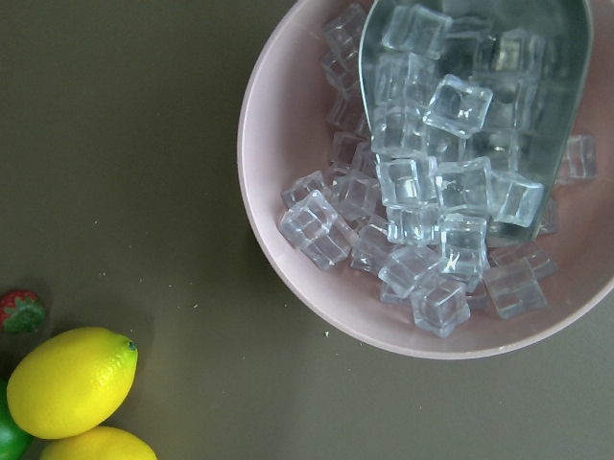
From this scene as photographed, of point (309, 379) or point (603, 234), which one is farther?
point (309, 379)

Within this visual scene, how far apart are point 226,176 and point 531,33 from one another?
20.5cm

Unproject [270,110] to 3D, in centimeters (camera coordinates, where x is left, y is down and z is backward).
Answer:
(2.0, -6.2, -23.4)

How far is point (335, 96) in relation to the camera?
27.3cm

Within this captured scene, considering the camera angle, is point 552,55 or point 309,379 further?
point 309,379

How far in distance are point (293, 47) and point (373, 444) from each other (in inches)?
10.53

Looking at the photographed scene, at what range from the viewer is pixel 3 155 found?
0.337 meters

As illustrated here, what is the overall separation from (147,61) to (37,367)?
0.723 feet

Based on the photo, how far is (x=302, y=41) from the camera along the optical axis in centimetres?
22.9

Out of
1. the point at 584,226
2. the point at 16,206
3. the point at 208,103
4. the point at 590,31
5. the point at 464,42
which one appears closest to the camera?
the point at 590,31

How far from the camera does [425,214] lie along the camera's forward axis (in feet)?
0.726

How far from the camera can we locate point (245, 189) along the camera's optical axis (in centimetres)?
21.8

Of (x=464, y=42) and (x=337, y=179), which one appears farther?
(x=337, y=179)

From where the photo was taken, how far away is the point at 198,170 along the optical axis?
1.050 ft

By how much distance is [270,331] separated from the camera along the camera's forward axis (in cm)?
32.0

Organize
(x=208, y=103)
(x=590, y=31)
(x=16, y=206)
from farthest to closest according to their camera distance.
(x=16, y=206) → (x=208, y=103) → (x=590, y=31)

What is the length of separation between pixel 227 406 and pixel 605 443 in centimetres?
26.3

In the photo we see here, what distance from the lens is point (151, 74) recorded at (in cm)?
32.0

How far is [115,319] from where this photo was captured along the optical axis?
0.332 m

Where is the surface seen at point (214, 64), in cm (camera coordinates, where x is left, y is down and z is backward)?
(6.6, -11.6, -31.4)

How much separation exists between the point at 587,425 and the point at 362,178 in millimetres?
232

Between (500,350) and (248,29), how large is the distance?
10.17 inches

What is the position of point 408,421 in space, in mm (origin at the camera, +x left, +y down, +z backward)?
(-71, 136, -312)
